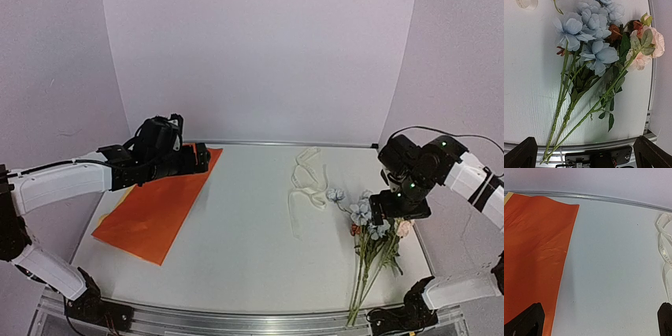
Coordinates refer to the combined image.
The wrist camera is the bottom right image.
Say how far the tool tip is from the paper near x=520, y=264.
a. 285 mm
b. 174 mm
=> a
